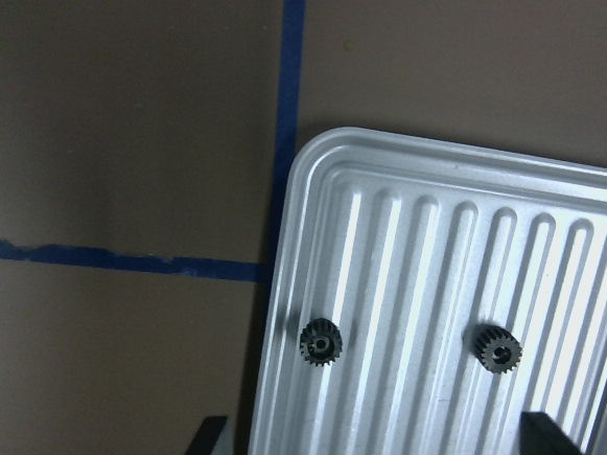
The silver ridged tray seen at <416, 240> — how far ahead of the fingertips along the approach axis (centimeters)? ~9.0cm
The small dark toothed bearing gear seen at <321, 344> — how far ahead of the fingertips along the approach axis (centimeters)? ~8.2cm
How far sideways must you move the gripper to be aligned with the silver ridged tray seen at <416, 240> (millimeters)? 28mm right
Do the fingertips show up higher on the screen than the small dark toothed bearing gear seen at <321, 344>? no
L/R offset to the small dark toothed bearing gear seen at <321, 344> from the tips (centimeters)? 2.0cm left
